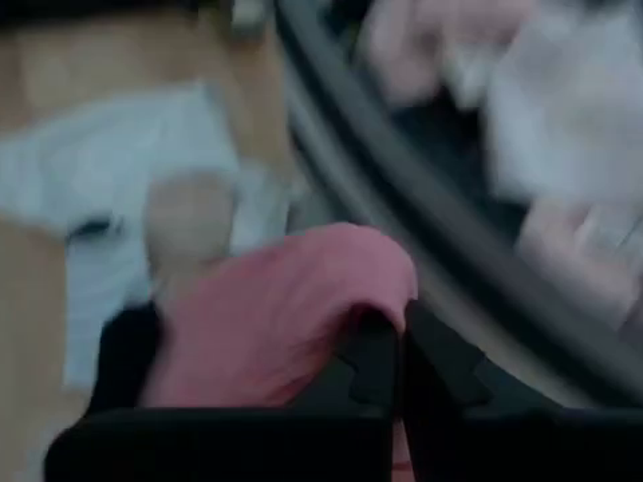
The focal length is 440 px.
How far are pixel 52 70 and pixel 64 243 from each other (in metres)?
0.235

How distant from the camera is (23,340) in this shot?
376 mm

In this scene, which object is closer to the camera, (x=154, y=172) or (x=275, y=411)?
(x=275, y=411)

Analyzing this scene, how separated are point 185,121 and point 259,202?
0.134 meters

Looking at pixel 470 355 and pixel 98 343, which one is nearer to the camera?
pixel 470 355

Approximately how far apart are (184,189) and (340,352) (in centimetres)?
37.7

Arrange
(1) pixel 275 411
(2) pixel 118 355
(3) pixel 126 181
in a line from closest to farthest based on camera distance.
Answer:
(1) pixel 275 411 → (2) pixel 118 355 → (3) pixel 126 181

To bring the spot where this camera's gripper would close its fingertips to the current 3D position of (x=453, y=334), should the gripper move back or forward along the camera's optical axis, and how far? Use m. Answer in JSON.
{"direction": "back", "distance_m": 0.026}

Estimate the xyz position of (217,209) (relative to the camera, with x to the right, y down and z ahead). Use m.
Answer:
(-0.096, -0.029, 0.415)

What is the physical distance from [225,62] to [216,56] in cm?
1.5

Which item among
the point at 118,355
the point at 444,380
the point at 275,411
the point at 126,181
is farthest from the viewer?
the point at 126,181

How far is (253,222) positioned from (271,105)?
182 millimetres

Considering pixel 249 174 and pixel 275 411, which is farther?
pixel 249 174

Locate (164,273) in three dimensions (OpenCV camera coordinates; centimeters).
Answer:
(-14.0, 2.9, 39.8)

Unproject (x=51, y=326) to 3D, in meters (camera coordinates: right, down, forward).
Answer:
(-0.229, 0.073, 0.384)

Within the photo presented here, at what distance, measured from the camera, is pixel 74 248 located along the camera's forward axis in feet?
1.339

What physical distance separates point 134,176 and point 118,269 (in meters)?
0.101

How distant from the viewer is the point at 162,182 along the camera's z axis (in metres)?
0.424

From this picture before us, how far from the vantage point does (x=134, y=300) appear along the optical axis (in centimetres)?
38.0

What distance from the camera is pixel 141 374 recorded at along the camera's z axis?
0.338m

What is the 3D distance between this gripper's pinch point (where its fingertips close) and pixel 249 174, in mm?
377

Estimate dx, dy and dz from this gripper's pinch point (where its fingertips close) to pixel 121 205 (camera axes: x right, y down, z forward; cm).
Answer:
(-20.5, -5.2, 31.2)

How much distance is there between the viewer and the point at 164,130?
482 mm

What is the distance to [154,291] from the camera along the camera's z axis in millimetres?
388

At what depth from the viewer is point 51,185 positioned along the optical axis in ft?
1.380

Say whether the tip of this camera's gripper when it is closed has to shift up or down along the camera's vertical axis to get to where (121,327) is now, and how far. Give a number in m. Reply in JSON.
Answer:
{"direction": "down", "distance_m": 0.050}

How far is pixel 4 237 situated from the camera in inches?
16.42
